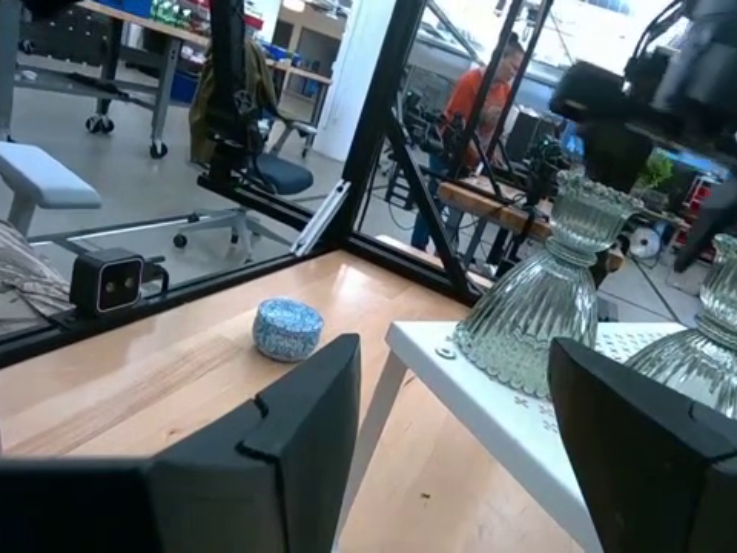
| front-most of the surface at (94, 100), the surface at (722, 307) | the surface at (722, 307) |
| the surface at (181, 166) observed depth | 4074 millimetres |
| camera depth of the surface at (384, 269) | 797 millimetres |
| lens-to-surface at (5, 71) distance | 3110 millimetres |
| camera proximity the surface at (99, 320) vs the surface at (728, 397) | the surface at (728, 397) |
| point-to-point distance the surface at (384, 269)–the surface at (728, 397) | 638 millimetres |
